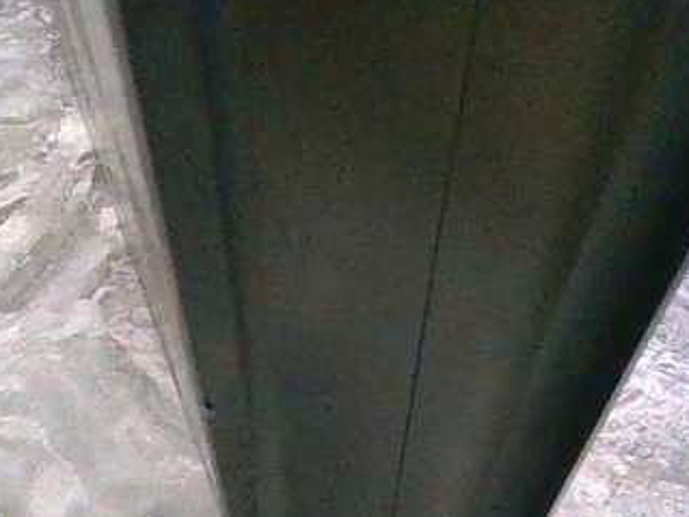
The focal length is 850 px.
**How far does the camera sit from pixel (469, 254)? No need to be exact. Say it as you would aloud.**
Eight centimetres

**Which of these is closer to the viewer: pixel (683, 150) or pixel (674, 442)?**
Pixel (683, 150)

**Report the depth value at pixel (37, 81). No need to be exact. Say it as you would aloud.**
Twenty-four centimetres

